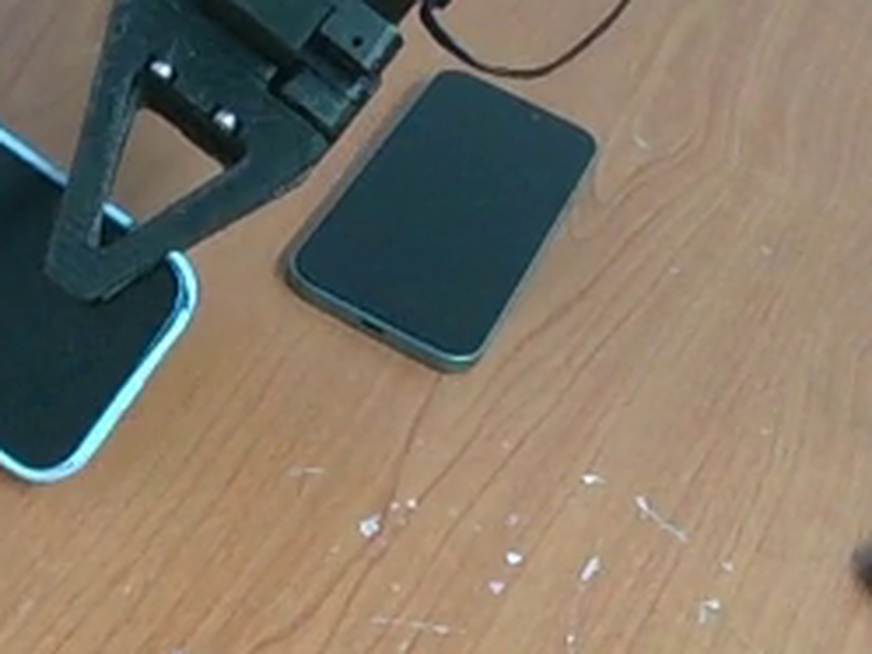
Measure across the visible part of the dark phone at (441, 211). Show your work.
Real span ≈ 7.0 cm
Endpoints: (363, 166), (532, 264)
Span in pixels = sqrt((532 - 363)^2 + (264 - 166)^2) = 195 px
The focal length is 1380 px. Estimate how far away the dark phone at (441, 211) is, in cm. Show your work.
Depth = focal length * real span / span in pixels = 1380 * 7.0 / 195 = 49.5 cm
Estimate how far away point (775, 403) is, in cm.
47.6
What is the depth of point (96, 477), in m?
0.391
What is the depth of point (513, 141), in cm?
52.3
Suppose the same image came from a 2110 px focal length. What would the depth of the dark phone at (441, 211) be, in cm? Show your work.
Depth = focal length * real span / span in pixels = 2110 * 7.0 / 195 = 75.7 cm
